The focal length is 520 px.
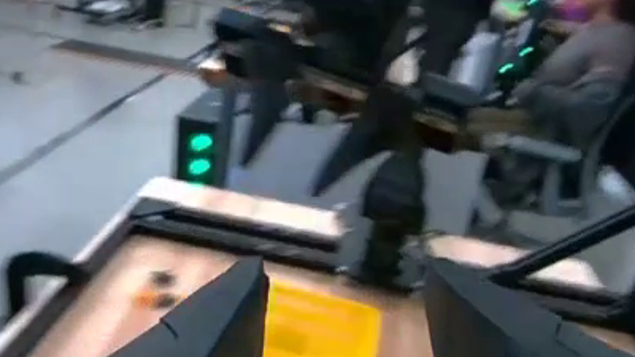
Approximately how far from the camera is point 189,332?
6.9cm

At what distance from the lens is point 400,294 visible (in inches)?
28.45

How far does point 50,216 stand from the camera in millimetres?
2275

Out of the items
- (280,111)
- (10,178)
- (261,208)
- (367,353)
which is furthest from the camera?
(10,178)

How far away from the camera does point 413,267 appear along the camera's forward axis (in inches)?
28.63

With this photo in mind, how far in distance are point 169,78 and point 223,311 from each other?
461.5 cm

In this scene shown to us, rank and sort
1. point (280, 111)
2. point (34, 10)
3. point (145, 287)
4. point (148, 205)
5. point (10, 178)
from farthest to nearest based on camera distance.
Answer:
point (34, 10) → point (10, 178) → point (148, 205) → point (145, 287) → point (280, 111)

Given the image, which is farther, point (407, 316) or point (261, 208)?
point (261, 208)

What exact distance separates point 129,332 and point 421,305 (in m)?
0.380

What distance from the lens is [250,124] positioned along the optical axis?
32.8cm

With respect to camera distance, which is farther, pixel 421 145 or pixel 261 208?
pixel 261 208

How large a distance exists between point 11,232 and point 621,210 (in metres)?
2.229

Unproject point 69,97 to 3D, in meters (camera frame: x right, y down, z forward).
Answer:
(-1.764, -0.573, 3.605)

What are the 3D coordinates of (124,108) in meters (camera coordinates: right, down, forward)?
(-1.363, -0.492, 3.604)

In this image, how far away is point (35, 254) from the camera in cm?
58.6

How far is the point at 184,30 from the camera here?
18.368 ft

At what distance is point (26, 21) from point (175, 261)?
5499 millimetres

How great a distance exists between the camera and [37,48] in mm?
4488

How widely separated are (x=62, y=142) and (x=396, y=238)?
2802 mm

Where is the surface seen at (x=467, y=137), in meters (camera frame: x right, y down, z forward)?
(0.096, -0.026, 0.335)

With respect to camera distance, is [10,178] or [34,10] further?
[34,10]

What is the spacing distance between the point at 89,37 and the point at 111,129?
7.360ft

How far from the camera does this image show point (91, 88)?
3879 millimetres
